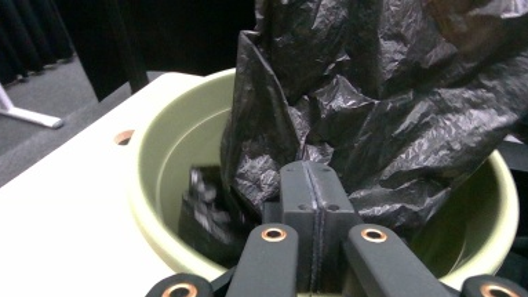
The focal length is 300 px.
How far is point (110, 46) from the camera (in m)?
1.467
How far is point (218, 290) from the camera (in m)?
0.062
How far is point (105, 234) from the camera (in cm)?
35.8
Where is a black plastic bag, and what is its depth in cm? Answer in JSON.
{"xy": [386, 86], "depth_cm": 14.2}
